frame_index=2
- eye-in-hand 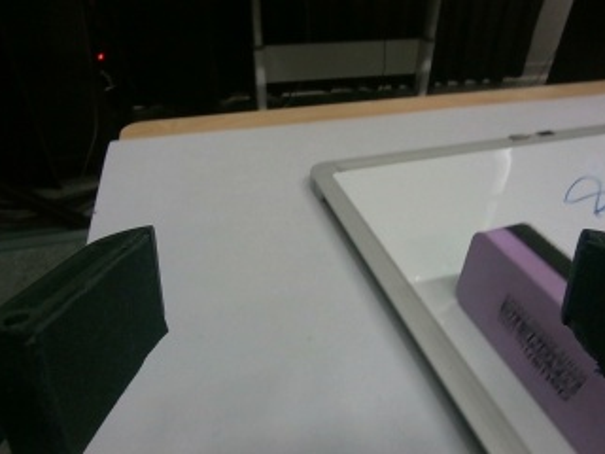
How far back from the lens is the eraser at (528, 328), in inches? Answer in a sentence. It's 6.8 inches away.
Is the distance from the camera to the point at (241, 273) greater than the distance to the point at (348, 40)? no
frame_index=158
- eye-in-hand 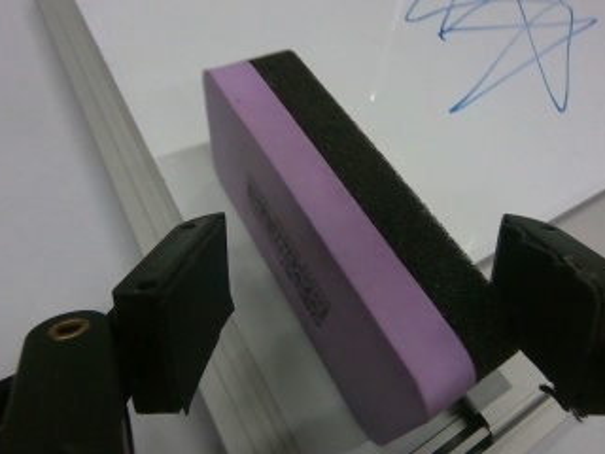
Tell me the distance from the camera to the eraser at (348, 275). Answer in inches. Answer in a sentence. It's roughly 3.5 inches from the lens.
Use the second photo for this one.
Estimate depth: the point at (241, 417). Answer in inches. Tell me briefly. Somewhere near 4.5 inches.
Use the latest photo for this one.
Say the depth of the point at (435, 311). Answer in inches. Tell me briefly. 3.4 inches.
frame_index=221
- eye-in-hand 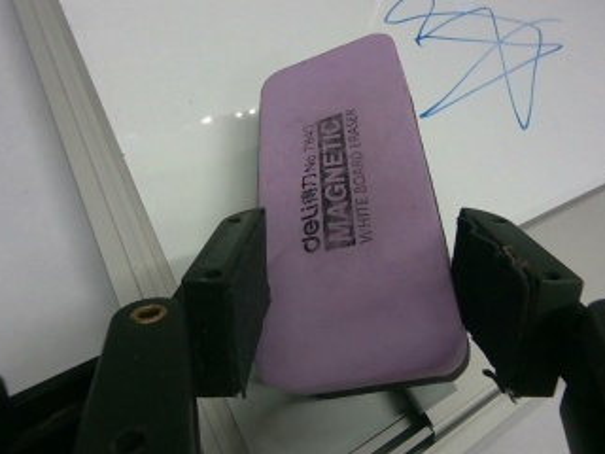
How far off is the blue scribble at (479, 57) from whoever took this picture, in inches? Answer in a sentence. It's roughly 9.5 inches from the lens.
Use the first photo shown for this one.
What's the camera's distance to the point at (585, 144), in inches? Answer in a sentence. It's roughly 15.2 inches from the lens.
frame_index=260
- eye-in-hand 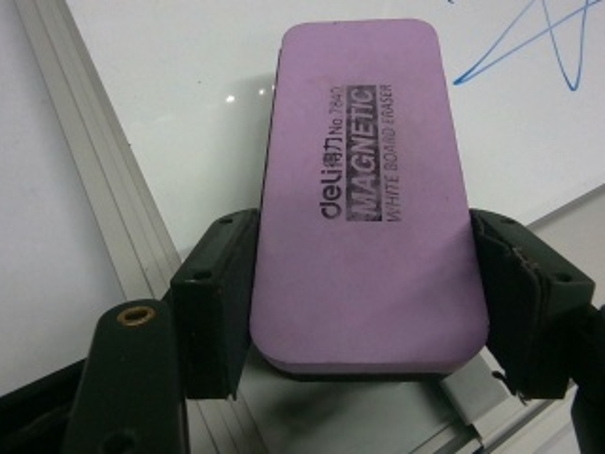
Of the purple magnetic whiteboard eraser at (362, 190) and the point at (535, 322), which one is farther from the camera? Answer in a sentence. The purple magnetic whiteboard eraser at (362, 190) is the farther one.
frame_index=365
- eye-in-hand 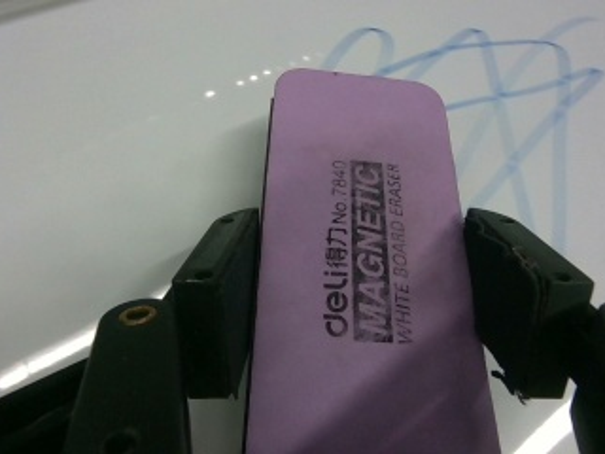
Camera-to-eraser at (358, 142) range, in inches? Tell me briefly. Close to 3.9 inches.
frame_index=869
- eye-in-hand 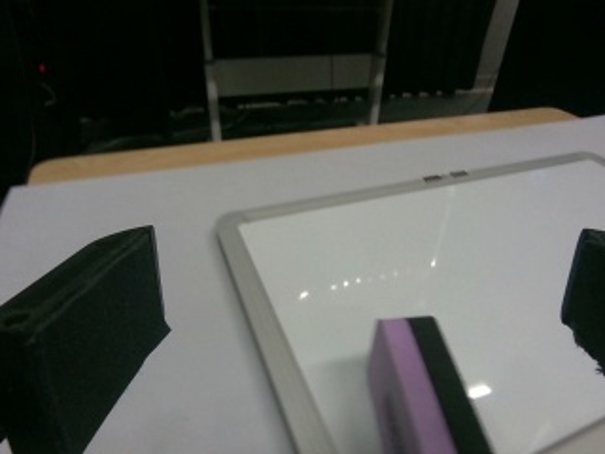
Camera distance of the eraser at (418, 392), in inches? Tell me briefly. 6.4 inches.
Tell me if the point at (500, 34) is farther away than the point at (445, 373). yes
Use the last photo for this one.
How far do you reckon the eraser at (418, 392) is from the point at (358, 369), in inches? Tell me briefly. approx 2.8 inches
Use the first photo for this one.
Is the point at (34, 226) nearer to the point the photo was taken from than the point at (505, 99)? no
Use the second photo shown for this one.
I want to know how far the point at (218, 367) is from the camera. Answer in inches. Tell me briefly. Depth: 4.8 inches.
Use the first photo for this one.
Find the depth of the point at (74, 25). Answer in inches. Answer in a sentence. I'd say 45.5 inches.
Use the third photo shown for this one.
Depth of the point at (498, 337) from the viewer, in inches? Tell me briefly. Somewhere near 3.1 inches.
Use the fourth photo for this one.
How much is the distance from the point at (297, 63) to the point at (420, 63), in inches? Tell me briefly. Around 1.6 inches, point to point.
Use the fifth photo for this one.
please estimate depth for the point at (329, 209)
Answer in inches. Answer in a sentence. It's 3.5 inches away.
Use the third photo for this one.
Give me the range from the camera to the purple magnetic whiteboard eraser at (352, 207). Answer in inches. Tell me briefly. 4.0 inches or so.
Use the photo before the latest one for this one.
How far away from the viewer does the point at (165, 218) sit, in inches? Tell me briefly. Looks like 5.1 inches.
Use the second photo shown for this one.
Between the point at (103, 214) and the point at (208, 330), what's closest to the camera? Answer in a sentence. The closer one is the point at (208, 330).
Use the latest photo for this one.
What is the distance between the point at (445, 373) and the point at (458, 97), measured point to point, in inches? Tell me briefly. Estimated: 101.6 inches.
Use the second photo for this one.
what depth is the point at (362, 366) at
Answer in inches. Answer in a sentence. That's 3.9 inches.
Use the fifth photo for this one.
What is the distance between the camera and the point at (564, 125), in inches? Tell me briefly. 6.2 inches, roughly.
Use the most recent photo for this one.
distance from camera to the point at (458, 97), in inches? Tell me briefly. 96.1 inches or so.
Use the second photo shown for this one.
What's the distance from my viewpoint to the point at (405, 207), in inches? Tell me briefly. Somewhere near 3.9 inches.
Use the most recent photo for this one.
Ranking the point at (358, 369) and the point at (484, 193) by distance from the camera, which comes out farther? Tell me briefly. Farther: the point at (484, 193)
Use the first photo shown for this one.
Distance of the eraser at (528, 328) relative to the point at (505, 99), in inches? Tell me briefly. Around 18.9 inches.
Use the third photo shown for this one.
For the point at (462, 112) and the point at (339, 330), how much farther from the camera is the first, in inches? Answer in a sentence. The gap is 4.8 inches.
